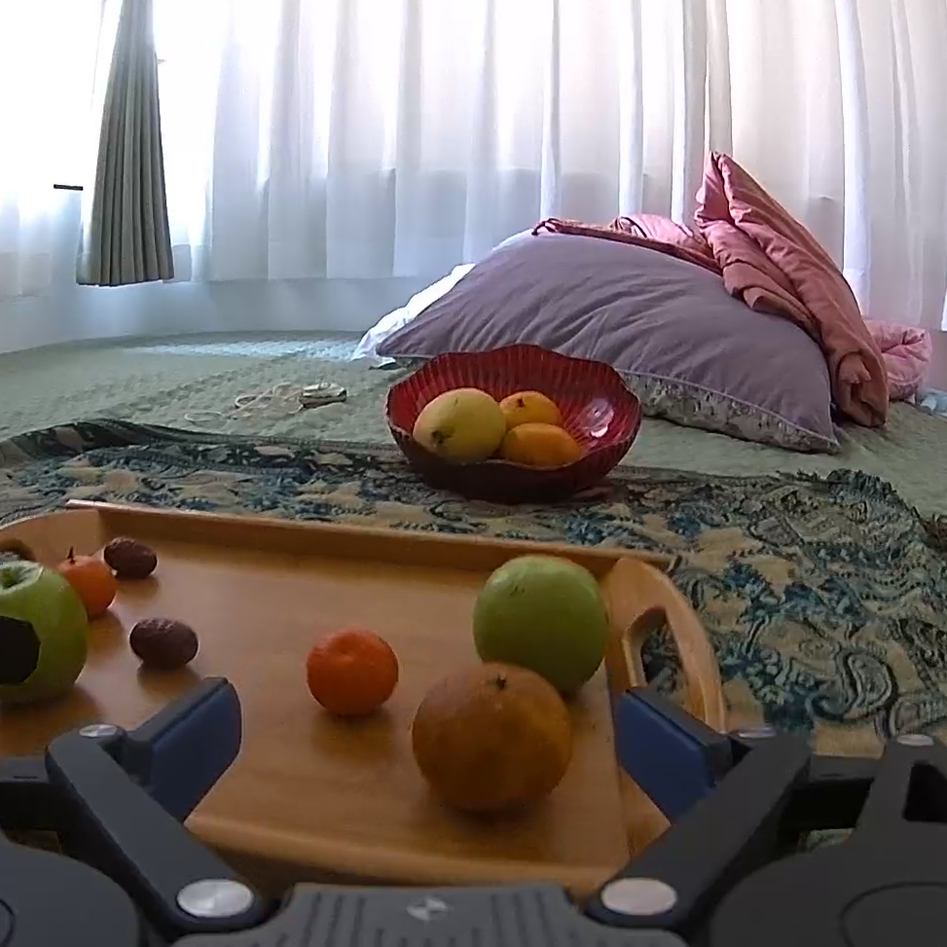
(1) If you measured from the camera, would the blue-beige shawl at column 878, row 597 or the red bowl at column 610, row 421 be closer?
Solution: the blue-beige shawl
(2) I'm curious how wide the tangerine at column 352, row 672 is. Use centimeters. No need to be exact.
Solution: roughly 4cm
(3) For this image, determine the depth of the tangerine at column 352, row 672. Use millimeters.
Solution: Close to 273mm.
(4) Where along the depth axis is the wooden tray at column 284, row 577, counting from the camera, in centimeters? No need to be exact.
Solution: Roughly 39cm from the viewpoint.
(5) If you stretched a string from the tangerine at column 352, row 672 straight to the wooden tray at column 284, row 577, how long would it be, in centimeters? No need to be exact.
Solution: Looks like 13cm.
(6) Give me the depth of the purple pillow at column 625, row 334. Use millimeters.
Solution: It's about 932mm away.
